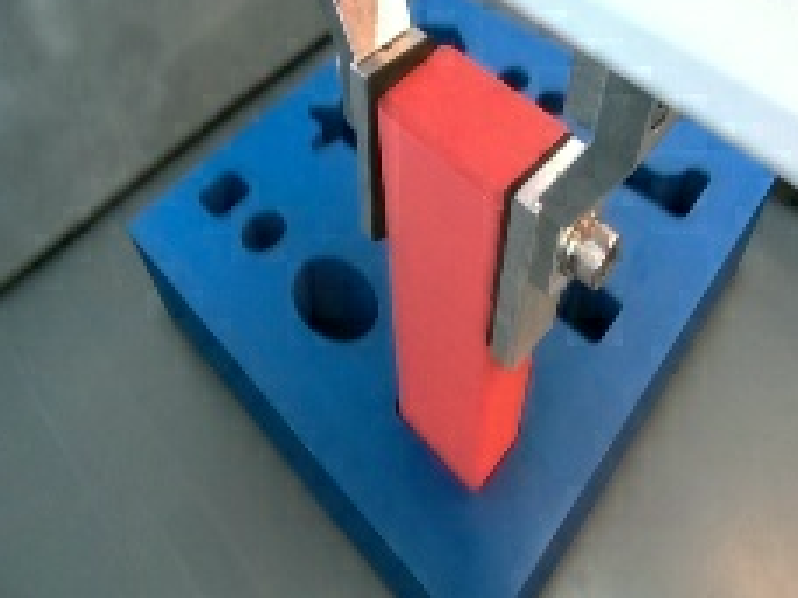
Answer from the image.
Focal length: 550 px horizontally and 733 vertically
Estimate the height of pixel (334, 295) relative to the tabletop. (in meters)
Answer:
about 0.026 metres
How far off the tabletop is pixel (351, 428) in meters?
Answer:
about 0.047 metres
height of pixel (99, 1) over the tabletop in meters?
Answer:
about 0.065 metres
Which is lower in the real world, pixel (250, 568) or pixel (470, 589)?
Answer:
pixel (250, 568)
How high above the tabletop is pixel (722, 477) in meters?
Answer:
about 0.000 metres
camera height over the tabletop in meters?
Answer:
about 0.227 metres
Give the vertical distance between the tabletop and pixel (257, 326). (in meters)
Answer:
about 0.048 metres
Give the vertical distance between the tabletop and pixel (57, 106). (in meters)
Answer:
about 0.043 metres
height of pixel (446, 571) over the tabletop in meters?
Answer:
about 0.048 metres
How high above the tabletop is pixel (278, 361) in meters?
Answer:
about 0.046 metres
